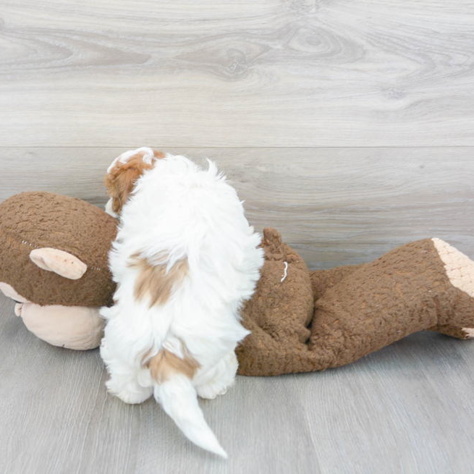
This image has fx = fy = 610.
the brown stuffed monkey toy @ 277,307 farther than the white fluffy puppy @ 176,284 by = 9.4 cm
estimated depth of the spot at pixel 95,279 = 62.1 cm
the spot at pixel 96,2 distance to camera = 65.4 cm
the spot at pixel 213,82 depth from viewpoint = 67.9 cm
